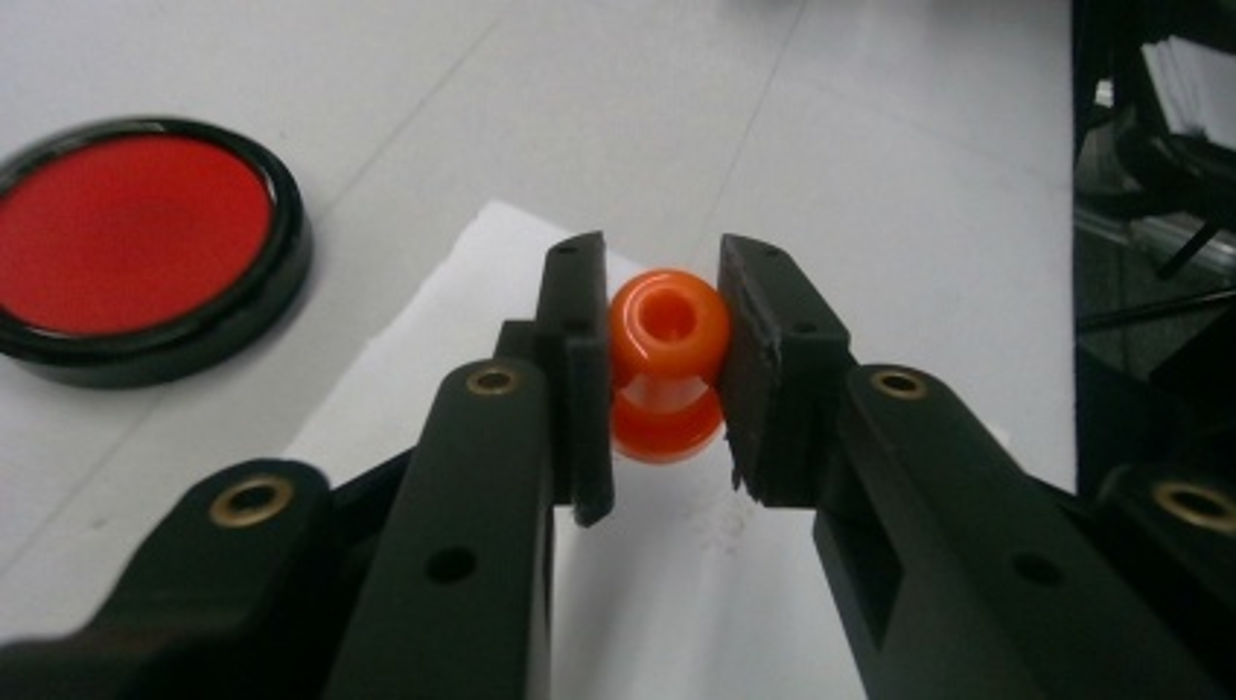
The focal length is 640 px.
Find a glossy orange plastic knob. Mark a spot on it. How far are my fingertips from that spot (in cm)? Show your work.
Where the fingertips would meet: at (646, 322), depth ≈ 10.8 cm
Glossy orange plastic knob: at (666, 310), depth ≈ 9.9 cm
Forward = object depth - fingertip depth = 9.9 - 10.8 = -0.9 cm
Right of the fingertips ≈ 0.3 cm
Down from the fingertips ≈ -0.2 cm
Straight-line distance = √(forward² + right² + down²) = √((-0.9)² + 0.3² + (-0.2)²) = 1.0 cm
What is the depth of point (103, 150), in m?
0.147
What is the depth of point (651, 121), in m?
0.197
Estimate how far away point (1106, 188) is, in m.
1.191
